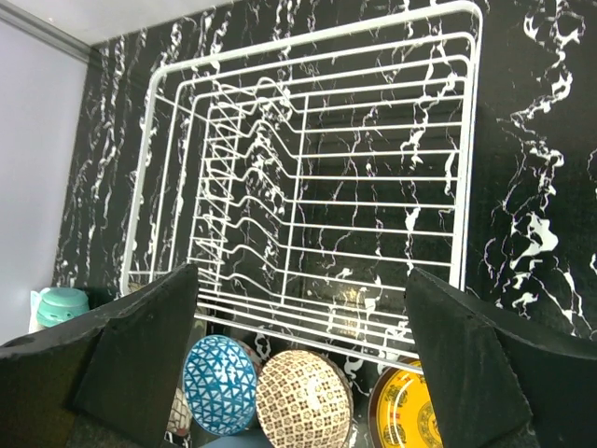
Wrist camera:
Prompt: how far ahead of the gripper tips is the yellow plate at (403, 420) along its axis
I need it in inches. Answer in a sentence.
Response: To be level with the yellow plate at (403, 420), the gripper must still advance 0.4 inches.

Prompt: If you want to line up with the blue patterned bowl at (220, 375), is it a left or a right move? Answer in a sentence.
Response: The lateral correction needed for the blue patterned bowl at (220, 375) is to the left.

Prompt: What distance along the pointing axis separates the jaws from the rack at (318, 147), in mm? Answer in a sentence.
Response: Projected onto the approach axis, the distance from the fingertips to the rack at (318, 147) comes to 312 millimeters.

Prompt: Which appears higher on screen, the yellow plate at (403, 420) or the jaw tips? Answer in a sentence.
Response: In the image, the jaw tips appear higher than the yellow plate at (403, 420).

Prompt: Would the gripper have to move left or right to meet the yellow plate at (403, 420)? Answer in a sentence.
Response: Relative to the gripper, the yellow plate at (403, 420) is on the right.

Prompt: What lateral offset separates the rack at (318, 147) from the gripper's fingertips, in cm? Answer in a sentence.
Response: For the fingers to line up with the rack at (318, 147), the hand should shift 2.5 centimeters to the right.

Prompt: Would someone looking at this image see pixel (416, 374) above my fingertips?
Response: No.

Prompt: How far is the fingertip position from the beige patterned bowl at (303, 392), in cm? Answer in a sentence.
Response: The distance from the fingertips to the beige patterned bowl at (303, 392) is 27.9 centimeters.

